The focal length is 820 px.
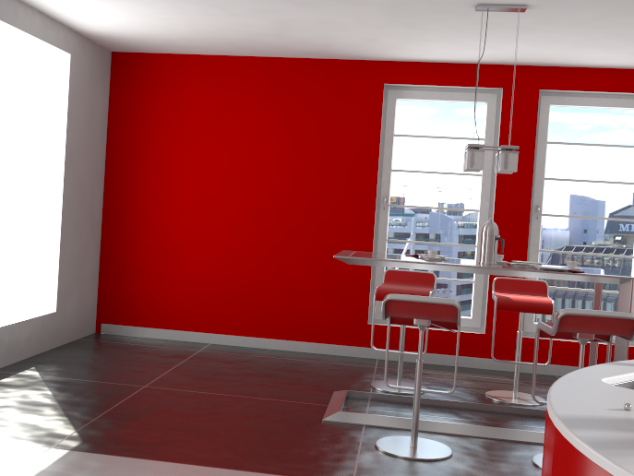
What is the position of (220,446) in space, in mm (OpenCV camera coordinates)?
(-508, 1090, 4272)

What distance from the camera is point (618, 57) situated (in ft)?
21.4

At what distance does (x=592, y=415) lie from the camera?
1715 mm

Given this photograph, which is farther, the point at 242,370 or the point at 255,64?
the point at 255,64

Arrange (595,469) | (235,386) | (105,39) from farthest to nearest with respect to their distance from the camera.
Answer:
(105,39) > (235,386) > (595,469)

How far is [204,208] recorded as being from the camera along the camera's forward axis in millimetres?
7351

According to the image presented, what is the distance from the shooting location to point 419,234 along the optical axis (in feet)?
23.9

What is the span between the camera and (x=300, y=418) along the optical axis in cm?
497

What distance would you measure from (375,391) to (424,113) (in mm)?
2629

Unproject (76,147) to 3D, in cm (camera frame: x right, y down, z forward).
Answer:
(-202, -76, 676)

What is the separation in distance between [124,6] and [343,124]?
2297 millimetres

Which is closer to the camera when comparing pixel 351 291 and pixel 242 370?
pixel 242 370

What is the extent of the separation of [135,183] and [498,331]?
137 inches

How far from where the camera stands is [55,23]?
620 cm

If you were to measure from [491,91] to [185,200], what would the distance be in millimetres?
2865

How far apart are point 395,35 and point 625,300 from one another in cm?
258

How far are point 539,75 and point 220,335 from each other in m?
3.56

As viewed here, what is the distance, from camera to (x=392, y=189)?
7.29m

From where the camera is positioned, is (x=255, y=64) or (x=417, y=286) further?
(x=255, y=64)

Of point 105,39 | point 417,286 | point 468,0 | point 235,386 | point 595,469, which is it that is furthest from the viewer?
point 105,39

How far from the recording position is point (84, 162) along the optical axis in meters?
6.96

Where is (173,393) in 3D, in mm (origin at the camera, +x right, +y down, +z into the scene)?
(-943, 1025, 5353)

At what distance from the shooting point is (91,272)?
730 centimetres
